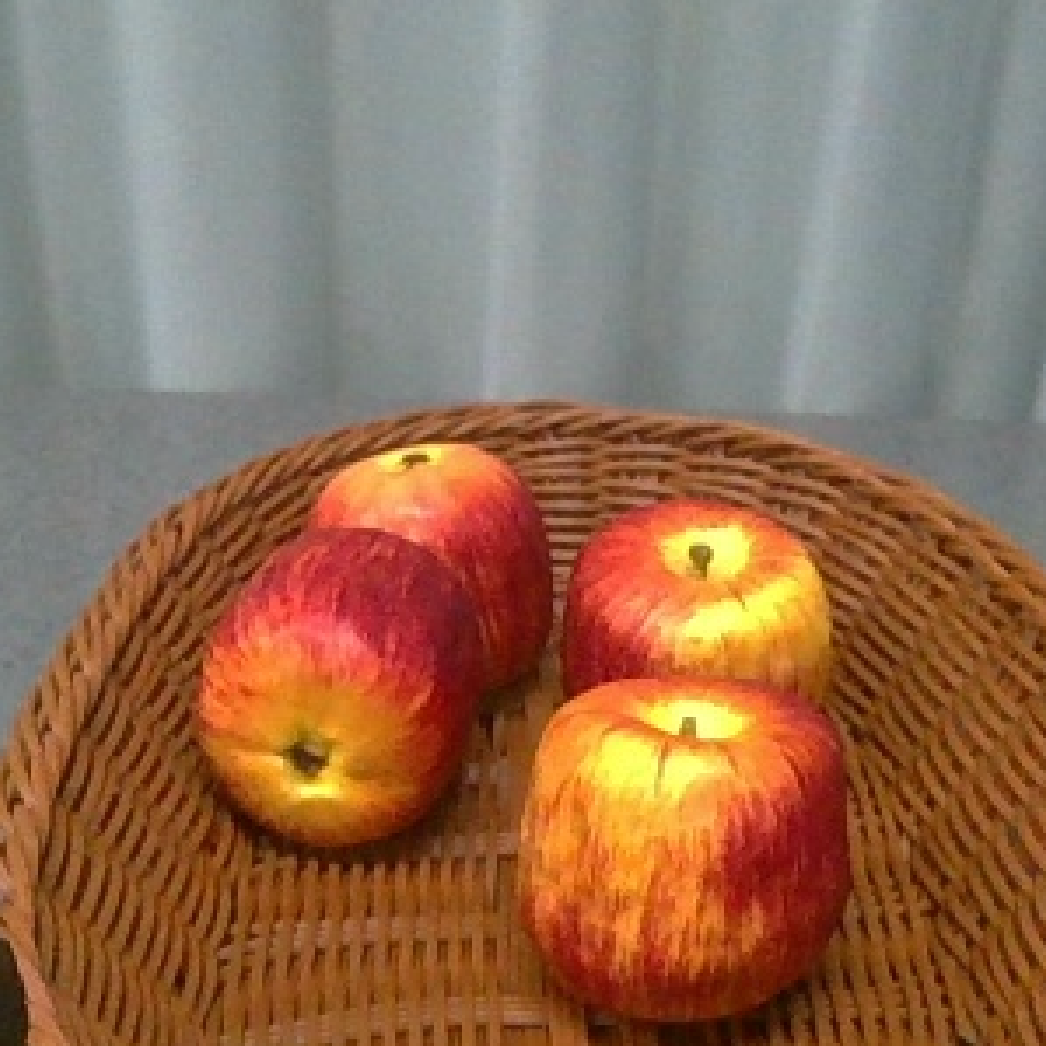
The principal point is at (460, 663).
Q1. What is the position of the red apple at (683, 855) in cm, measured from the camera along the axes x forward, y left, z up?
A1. (25.6, -4.1, -3.5)

